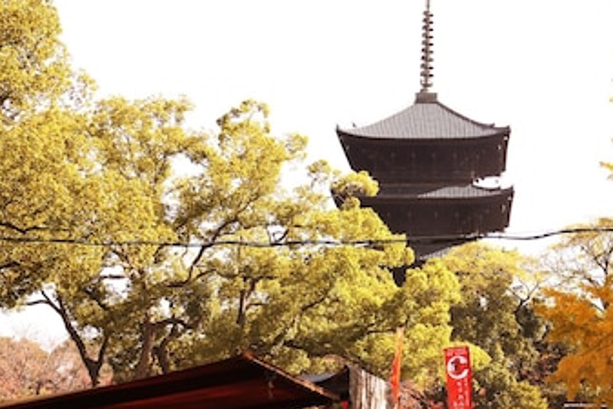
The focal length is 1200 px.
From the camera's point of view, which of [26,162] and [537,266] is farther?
[537,266]

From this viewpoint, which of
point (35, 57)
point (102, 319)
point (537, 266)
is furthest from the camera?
point (537, 266)

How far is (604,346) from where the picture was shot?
16.1 metres

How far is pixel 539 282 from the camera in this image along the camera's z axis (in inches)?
2111

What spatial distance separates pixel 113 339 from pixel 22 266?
13.8 m

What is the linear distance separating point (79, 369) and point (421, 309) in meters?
25.2

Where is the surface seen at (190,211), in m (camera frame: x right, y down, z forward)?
(-3.02, 0.20, 31.49)

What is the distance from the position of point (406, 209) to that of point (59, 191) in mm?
37873

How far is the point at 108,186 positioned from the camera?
68.0 feet

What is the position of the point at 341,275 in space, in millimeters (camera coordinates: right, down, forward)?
(899, 1844, 31156)

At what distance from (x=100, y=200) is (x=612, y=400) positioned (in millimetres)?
8611

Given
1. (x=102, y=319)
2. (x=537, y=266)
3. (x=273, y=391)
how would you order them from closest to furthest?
(x=273, y=391) < (x=102, y=319) < (x=537, y=266)

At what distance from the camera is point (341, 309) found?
103 ft

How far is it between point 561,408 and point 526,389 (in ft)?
14.1

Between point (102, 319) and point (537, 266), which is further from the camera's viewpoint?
point (537, 266)

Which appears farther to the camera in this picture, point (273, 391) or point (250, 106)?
point (250, 106)

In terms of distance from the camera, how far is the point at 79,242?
1888 cm

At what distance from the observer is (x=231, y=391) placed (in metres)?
9.36

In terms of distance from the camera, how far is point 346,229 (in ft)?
107

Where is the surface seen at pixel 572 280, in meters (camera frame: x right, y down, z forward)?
(10.98, 3.15, 49.03)

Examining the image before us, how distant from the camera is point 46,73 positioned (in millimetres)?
19666

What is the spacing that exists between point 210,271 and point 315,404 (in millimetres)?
20642

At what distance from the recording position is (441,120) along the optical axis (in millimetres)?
57643
